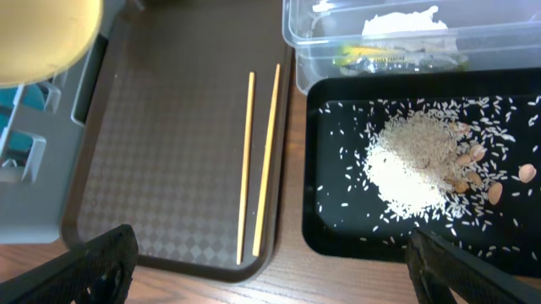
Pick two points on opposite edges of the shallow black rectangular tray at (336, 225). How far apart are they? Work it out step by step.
True size ≈ 20.9 cm
Edges: (305, 172), (516, 172)
Size in pixels = 516 - 305 = 211 px
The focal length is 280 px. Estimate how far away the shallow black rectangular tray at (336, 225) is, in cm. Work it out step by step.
Depth = focal length * true size / size in pixels = 280 * 20.9 / 211 = 27.7 cm
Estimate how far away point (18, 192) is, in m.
0.330
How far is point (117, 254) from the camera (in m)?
0.084
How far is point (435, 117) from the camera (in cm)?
30.0
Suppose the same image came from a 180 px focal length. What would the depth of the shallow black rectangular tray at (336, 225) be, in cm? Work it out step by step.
Depth = focal length * true size / size in pixels = 180 * 20.9 / 211 = 17.8 cm
